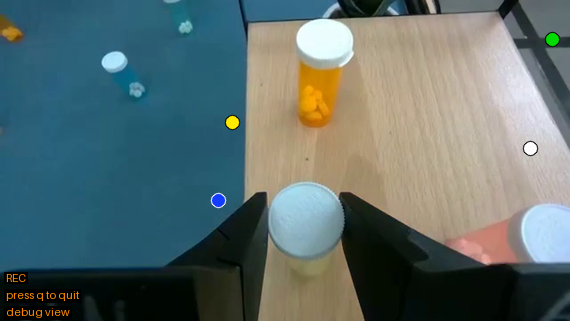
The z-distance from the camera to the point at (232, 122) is 36.0 centimetres.
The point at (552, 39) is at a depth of 152.3 centimetres.
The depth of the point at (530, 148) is 17.2 centimetres.
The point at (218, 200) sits 31.8 centimetres from the camera.
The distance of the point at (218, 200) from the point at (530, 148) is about 26.9 centimetres.
